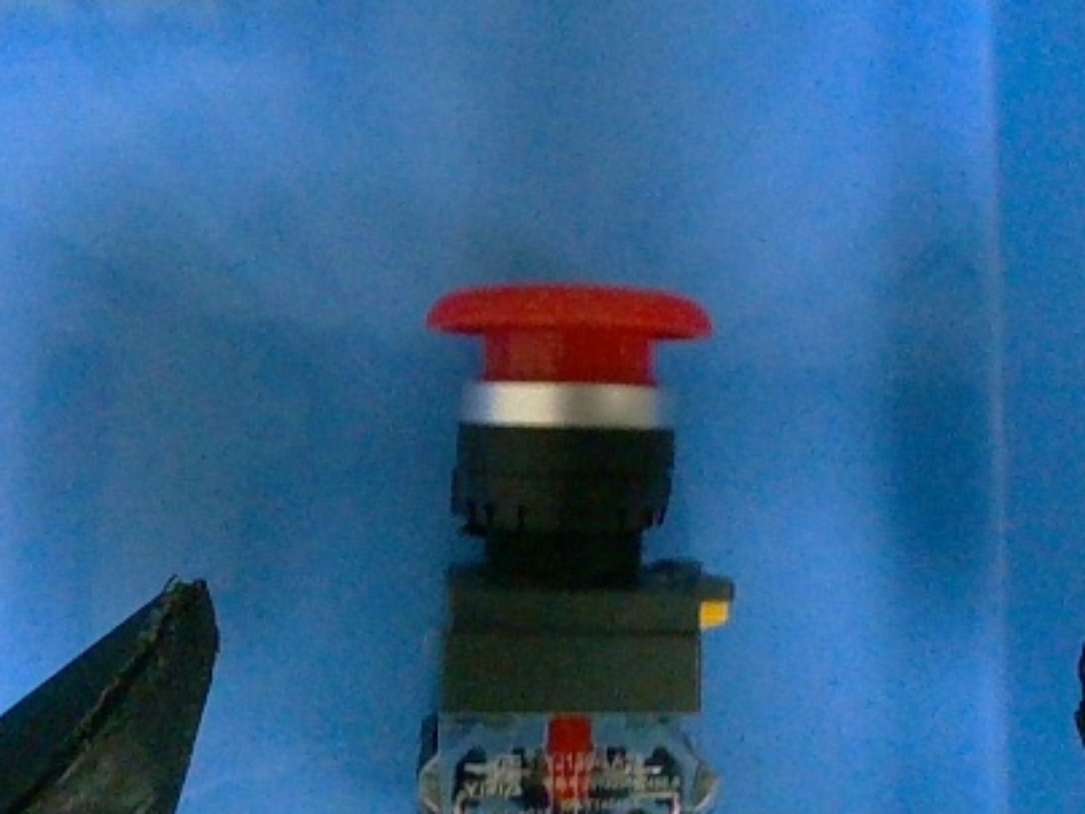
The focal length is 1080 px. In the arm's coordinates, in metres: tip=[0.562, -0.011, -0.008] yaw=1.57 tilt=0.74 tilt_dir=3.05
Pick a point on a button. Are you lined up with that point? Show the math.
Button: pixel (565, 613)
Where the gripper would land if it went straight down: (586, 599)
Error right in the image ≈ -0.003 m
Error up in the image ≈ -0.002 m
Image right, in the arm's axes = (cos(yaw), sin(yaw)) = (cos(1.57), sin(1.57)) = (0.001, 1.000)
Image up, in the arm's axes = (-sin(yaw), cos(yaw)) = (-1.000, 0.001)
Move = error right · image right + error up · image up = -0.003 · (0.001, 1.000) + (-0.002) · (-1.000, 0.001) = (0.002, -0.003) m
New position = tip + move = (0.562, -0.011) + (0.002, -0.003) = (0.564, -0.014) m
Length of the move = √(0.002² + (-0.003)²) = 0.004 m
Lined up (within 0.02 m)? 0.004 < 0.02, so yes
